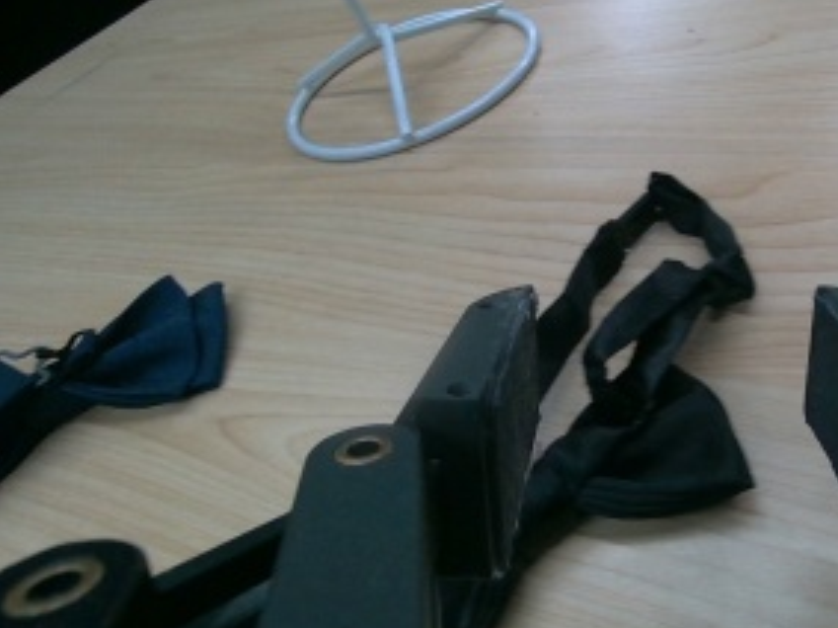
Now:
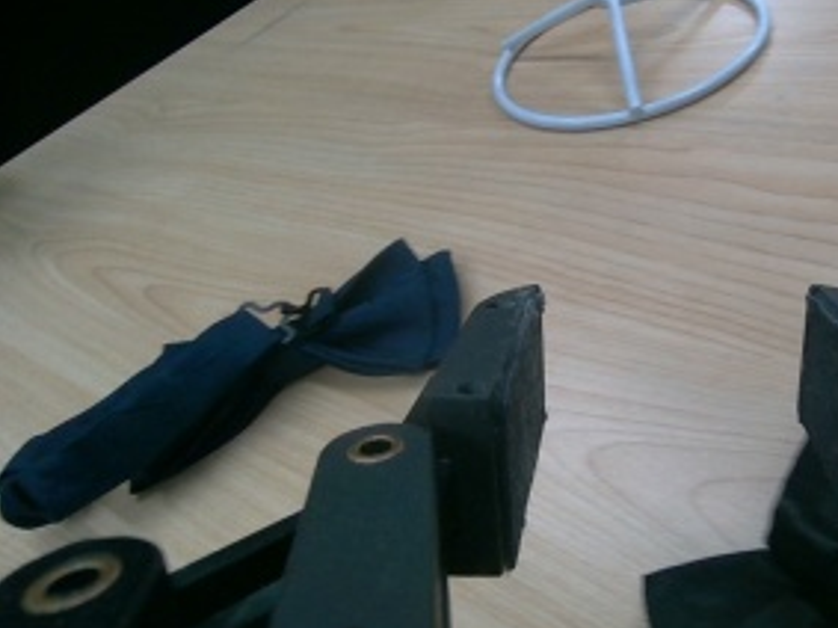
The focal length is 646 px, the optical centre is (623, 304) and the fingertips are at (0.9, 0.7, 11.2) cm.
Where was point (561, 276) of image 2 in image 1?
[324, 295]
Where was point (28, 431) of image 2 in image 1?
out of view
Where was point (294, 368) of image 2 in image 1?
[59, 410]
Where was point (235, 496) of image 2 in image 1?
out of view
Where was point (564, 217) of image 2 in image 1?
[335, 241]
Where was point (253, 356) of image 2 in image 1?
[3, 402]
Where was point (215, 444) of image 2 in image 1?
out of view
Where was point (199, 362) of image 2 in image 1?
out of view
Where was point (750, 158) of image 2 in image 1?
[502, 171]
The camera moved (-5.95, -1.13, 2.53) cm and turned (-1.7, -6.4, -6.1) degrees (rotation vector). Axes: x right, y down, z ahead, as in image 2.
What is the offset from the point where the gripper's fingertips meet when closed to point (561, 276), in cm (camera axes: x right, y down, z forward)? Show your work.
Same point in image 1: (324, 295)
Lens distortion: small
Corrected for the turn = (324, 295) rotated by (1.7, 6.4, 6.1) degrees = (411, 250)
Disparity in x = 411 - 561 = -150 px
Pixels from centre = 411 - 623 = -212 px
Depth = (focal length * move right - pixels from centre * move ahead) / disparity = (646 * (-5.95) - (-212) * 2.53) / (-150) = (-3843.7 - (-536.36)) / (-150) = -3307.34 / (-150) = 22.0 cm
Right of the camera = (x - centre x) * depth / focal length = (561 - 623) * 22.0 / 646 = -2.1 cm
Down from the camera = (y - centre y) * depth / focal length = (276 - 304) * 22.0 / 646 = -1.0 cm
From the fingertips = (right, down, depth) - fingertips = (-2.1, -1.0, 22.0) - (0.9, 0.7, 11.2) = (-3.0, -1.7, 10.8) cm
Between the fingers? no
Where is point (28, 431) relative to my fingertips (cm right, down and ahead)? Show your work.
Same point in image 1: out of view, so can't triangulate
Depth ≈ 23.4 cm
Right of the camera ≈ -21.8 cm
Down from the camera ≈ 4.6 cm
From the fingertips = (right, down, depth) - fingertips = (-21.8, 4.6, 23.4) - (0.9, 0.7, 11.2) = (-22.7, 3.9, 12.2) cm
Between the fingers? no
